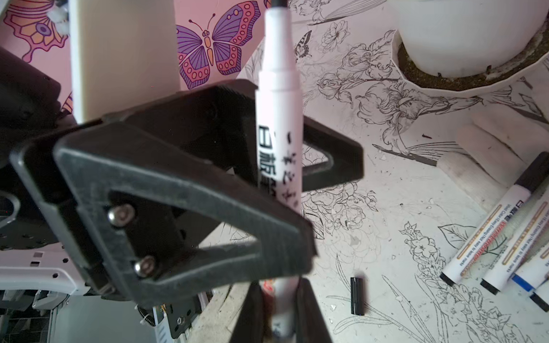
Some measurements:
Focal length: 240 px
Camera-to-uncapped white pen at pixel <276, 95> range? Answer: 0.064 meters
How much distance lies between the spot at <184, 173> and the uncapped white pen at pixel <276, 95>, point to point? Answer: 0.032 meters
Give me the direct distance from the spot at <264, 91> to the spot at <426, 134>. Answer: 0.288 meters
